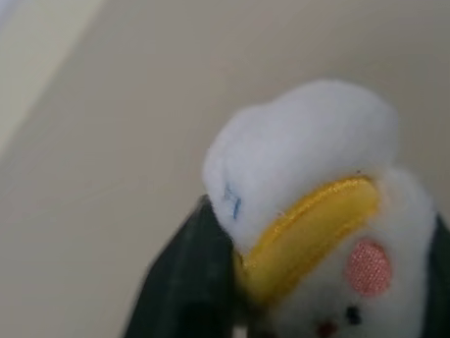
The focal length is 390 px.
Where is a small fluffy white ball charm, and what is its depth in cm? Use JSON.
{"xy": [329, 225], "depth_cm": 6.5}
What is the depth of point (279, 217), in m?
0.065
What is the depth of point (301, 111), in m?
0.072
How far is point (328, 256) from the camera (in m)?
0.065
